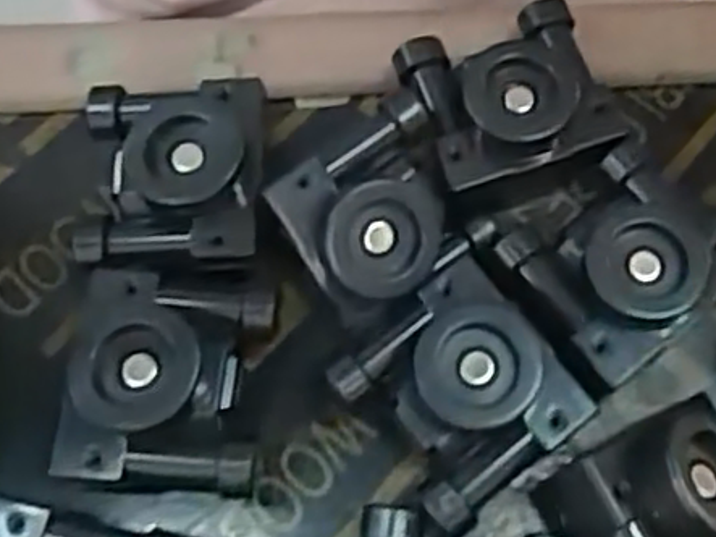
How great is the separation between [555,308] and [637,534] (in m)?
0.062

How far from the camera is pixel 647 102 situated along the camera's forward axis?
1.018 feet

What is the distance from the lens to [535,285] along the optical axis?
0.273m

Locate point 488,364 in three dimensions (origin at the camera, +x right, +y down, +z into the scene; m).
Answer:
(0.034, 0.024, 0.258)

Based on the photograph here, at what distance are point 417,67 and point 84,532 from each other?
0.153 m

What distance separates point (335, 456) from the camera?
0.928 feet

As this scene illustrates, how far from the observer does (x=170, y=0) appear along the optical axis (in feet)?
1.171

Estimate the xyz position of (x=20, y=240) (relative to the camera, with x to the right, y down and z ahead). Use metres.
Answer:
(-0.100, -0.009, 0.310)

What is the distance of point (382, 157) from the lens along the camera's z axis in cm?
27.8

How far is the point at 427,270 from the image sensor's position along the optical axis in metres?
0.268

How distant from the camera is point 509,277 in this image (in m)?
0.272

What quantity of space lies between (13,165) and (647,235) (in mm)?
191

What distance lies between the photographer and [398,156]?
277 mm

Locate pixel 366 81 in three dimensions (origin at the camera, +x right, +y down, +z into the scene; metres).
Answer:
(0.003, -0.060, 0.321)

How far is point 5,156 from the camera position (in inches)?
12.56
